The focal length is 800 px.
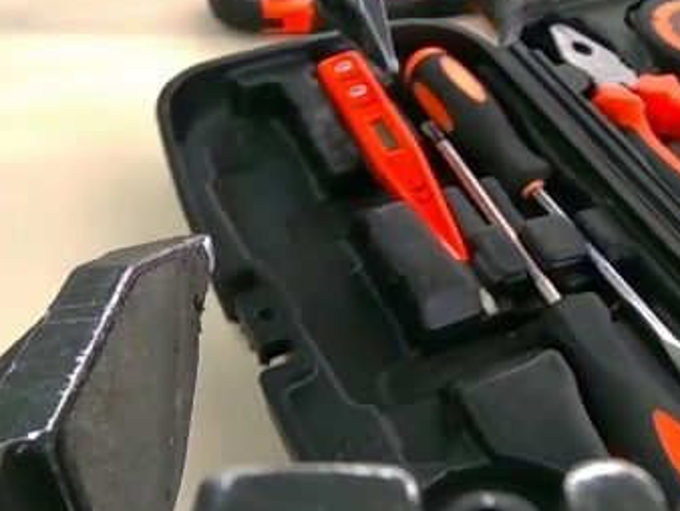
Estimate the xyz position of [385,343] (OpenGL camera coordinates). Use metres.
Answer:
(0.014, -0.026, -0.243)

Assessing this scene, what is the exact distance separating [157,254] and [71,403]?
28mm

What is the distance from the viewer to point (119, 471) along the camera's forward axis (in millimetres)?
71

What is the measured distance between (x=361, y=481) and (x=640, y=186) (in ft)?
0.799

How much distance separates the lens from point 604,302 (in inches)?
9.87

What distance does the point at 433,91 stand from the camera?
1.005 ft

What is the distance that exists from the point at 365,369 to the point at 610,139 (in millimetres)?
128

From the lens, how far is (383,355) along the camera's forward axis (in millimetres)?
240

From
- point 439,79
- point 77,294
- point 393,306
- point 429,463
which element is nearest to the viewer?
point 77,294

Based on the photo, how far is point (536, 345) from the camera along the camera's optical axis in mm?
238

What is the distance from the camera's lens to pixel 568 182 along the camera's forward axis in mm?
278

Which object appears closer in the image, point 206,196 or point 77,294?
point 77,294

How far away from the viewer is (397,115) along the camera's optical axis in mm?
283

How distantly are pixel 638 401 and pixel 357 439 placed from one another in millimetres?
78

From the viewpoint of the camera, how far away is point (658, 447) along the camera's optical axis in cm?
20.5

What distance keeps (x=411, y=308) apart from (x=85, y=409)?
181 millimetres

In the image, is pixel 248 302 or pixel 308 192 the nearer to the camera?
pixel 248 302

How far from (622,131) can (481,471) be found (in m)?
0.151

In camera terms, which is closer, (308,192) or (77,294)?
(77,294)

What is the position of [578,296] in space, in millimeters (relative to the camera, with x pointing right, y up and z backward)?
(72, -12, -236)

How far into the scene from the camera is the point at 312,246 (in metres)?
0.268

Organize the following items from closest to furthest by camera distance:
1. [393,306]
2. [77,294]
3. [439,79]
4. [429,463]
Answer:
[77,294]
[429,463]
[393,306]
[439,79]

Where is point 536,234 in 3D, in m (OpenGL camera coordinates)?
(0.064, 0.007, -0.256)
